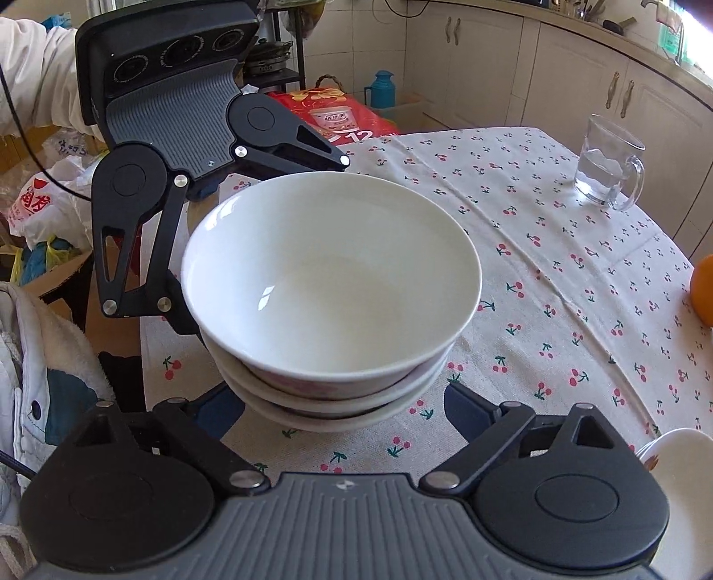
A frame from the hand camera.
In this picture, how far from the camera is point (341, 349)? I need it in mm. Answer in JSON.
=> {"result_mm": 128}
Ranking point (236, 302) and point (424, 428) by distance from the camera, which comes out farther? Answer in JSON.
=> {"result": "point (424, 428)"}
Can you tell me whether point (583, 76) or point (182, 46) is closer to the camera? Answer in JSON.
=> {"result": "point (182, 46)"}
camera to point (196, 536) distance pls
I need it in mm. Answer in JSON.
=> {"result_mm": 40}
